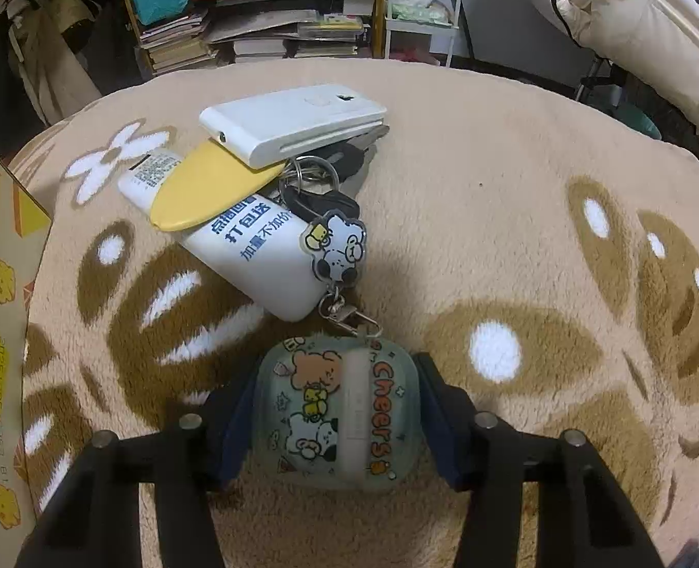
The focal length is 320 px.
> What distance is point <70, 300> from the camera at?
Approximately 0.122 meters
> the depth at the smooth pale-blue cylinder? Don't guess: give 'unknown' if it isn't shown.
unknown
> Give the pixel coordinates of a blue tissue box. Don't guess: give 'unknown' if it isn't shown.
unknown
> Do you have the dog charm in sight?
Yes
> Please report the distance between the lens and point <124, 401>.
Approximately 0.107 meters
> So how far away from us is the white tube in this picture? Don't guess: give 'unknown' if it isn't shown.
Approximately 0.125 meters
